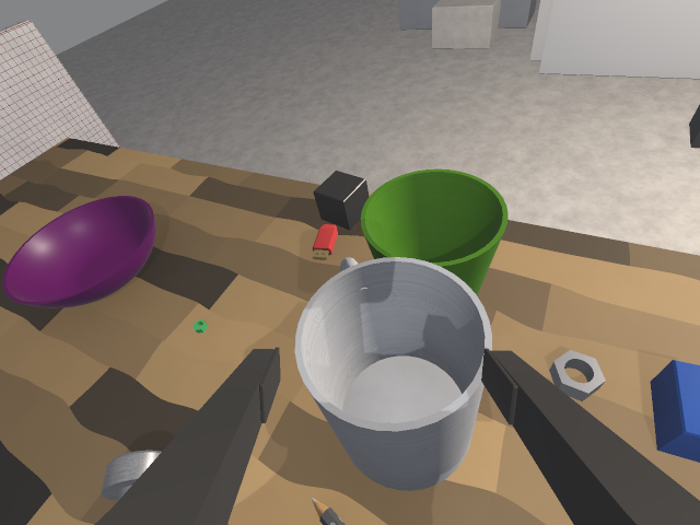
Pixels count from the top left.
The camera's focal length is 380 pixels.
Would the gripper have to move left or right to meet the mug at x=396, y=366? Tell me briefly.
Right!
Straight-line distance, gripper fingertips to the plug? Roughly is fine. Tell me briefly.
25 cm from the fingertips.
Could you work out how far sideways the hand needs to shift to line up with the bowl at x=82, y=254? Roughly is fine. Tell me briefly.
Probably 30 cm to the left.
I need the distance between the fingertips and the nut at x=199, y=324. Roughly is fine. Tell me briefly.
Distance is 26 cm.
Looking at this frame, how far are the fingertips from the nut at x=582, y=366? Roughly is fine. Tell me briefly.
Distance is 20 cm.
Are my finger tips less than 11 cm off from the block at x=677, y=409? Reply YES or NO.
NO
How far are the gripper fingertips from the cup at x=438, y=221? Roughly is fine. Tell me briefly.
That's about 19 cm.
